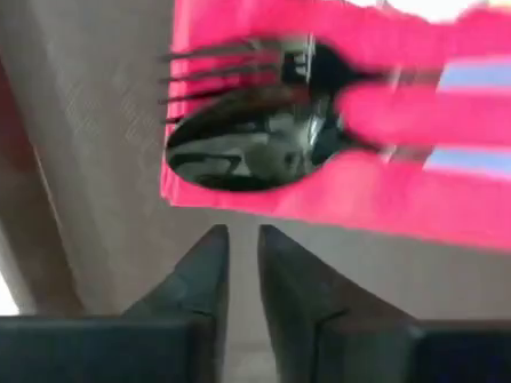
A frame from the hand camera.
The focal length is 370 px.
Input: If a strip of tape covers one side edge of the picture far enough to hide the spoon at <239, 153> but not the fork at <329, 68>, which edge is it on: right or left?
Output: left
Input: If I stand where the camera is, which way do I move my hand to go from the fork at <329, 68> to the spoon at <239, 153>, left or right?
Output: left
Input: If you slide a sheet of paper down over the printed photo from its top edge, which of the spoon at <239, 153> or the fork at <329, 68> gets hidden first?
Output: the fork
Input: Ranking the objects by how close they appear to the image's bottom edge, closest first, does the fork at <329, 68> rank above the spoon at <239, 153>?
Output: no
